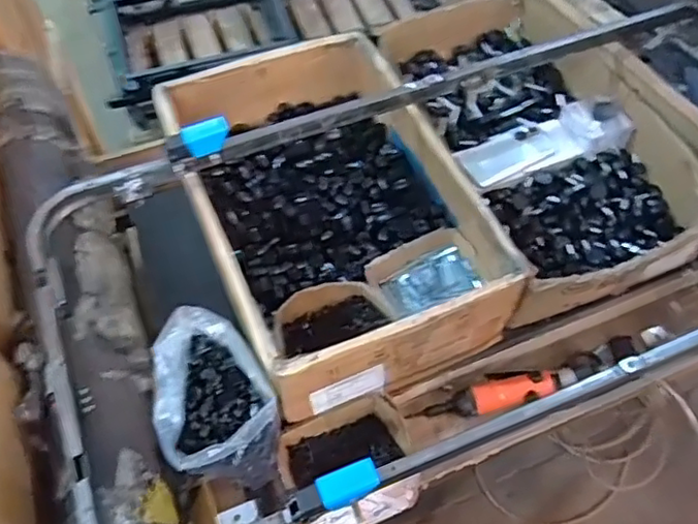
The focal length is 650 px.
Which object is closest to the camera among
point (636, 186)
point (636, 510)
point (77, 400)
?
point (77, 400)

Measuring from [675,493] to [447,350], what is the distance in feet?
2.431

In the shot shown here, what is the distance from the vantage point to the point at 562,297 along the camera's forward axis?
34.96 inches

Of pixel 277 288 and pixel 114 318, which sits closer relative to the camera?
pixel 114 318

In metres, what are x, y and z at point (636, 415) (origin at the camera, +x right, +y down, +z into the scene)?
(0.679, 0.363, 1.496)

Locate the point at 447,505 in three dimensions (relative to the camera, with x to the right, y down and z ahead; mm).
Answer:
(225, 555, 1455)

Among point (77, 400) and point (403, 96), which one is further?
point (403, 96)

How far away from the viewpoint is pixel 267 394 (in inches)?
29.39

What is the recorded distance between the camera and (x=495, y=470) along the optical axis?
1504mm

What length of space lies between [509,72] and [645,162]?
0.301 m

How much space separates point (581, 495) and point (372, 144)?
0.936 m

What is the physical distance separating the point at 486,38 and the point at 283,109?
1.337ft

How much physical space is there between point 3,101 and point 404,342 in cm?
67.8

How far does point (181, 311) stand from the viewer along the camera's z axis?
0.797m

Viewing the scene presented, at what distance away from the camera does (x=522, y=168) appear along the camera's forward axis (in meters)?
1.040

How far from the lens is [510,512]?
1441mm

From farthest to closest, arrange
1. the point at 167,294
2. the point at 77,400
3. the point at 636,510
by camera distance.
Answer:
1. the point at 636,510
2. the point at 167,294
3. the point at 77,400

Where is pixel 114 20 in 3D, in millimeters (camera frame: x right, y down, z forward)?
(-727, -748, 2050)

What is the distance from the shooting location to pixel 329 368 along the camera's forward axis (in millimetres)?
755

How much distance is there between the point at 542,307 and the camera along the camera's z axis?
3.010 feet

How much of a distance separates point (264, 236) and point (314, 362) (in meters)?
0.302

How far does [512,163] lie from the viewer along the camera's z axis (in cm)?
104.3
